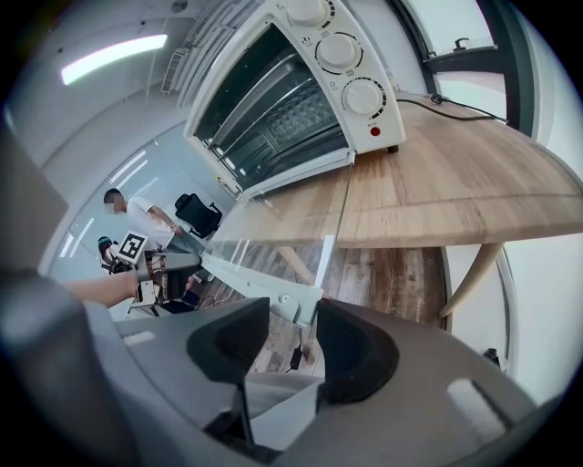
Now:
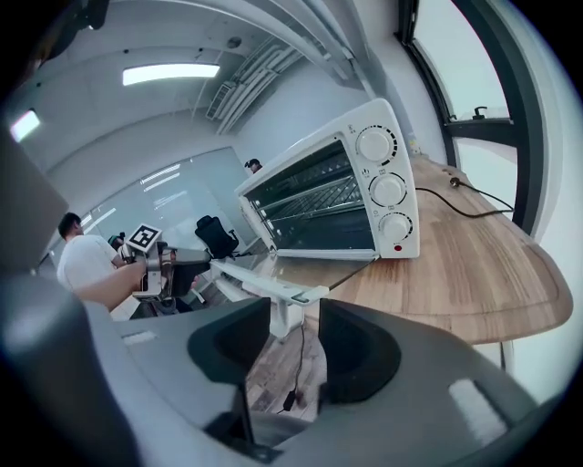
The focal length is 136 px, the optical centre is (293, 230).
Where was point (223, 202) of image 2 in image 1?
[197, 176]
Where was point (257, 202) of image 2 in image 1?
[210, 140]
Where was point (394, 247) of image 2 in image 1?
[370, 131]
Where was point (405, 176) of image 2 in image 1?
[356, 35]
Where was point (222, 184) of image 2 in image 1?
[193, 158]
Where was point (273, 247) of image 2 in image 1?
[239, 189]
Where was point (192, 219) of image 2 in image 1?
[170, 203]
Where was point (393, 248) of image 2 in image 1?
[369, 133]
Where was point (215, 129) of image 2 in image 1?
[174, 103]
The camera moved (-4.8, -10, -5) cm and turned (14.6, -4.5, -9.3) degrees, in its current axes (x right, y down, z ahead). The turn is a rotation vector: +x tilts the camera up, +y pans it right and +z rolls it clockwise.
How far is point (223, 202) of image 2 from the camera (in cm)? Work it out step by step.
Match in image 1: (197, 176)
Lens distortion: too large to triangulate
Estimated depth ≈ 269.0 cm
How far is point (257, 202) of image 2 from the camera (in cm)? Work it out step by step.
Match in image 1: (210, 140)
Lens distortion: too large to triangulate
Estimated depth ≈ 41.7 cm
